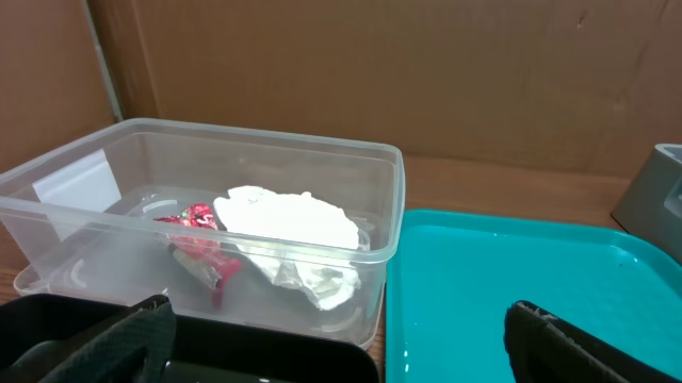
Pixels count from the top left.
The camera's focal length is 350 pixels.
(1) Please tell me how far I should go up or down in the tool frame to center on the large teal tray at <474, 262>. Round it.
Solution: 6in down
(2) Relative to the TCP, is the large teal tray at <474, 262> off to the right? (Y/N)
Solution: Y
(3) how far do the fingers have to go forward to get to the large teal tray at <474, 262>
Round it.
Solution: 9in
